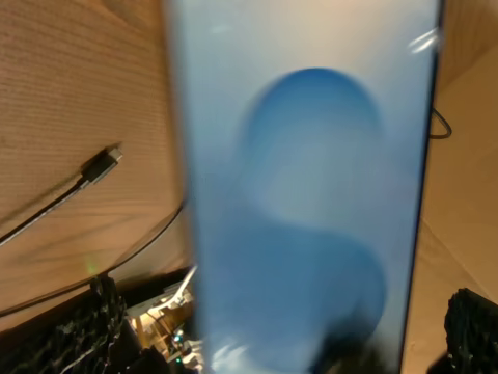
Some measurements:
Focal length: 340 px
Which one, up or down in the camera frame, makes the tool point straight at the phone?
up
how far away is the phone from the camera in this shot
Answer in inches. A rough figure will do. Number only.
3
